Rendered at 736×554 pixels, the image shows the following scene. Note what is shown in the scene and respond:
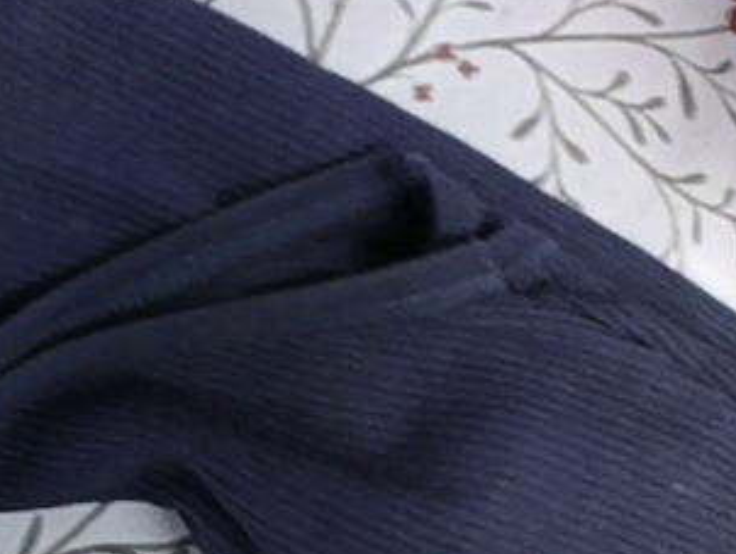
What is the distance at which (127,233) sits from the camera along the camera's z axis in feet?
0.403

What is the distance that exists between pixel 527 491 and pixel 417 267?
3.7 centimetres

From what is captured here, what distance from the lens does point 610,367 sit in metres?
0.125

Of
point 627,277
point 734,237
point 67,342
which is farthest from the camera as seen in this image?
point 734,237

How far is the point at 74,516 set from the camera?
12.4 centimetres

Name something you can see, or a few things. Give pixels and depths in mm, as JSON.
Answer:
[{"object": "underwear", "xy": [291, 359], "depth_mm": 120}]

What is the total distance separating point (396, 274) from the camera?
4.81 inches

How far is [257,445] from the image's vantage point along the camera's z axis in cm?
11.7

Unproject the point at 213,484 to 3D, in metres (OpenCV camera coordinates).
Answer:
(-0.022, 0.030, 0.115)

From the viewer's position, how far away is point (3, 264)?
0.117 m

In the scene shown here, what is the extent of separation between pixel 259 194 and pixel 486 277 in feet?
0.121

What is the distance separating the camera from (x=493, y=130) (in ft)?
0.494

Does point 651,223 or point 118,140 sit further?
point 651,223

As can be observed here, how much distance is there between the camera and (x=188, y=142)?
0.413 ft

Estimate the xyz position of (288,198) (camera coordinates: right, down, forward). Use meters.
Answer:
(-0.012, -0.012, 0.125)

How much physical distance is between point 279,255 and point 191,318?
17mm

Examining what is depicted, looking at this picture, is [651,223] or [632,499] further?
[651,223]

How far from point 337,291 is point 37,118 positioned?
53mm
